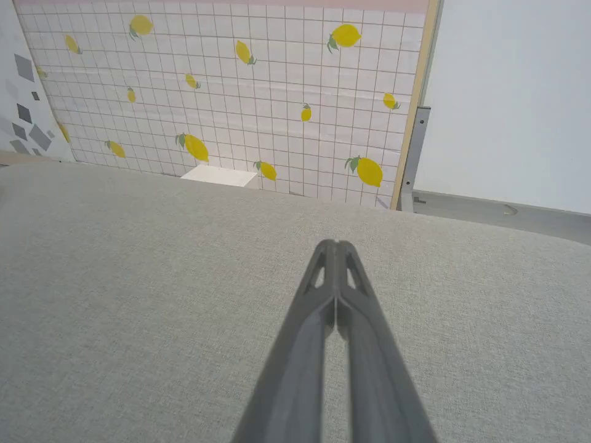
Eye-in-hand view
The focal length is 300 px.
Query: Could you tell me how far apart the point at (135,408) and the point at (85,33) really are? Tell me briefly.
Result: About 1.163 m apart.
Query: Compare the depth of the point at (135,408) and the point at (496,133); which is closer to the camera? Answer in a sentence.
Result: That's the point at (135,408).
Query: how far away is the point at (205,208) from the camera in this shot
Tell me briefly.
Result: About 0.422 m from the camera.
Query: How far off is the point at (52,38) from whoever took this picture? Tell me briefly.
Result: 1.001 m from the camera.
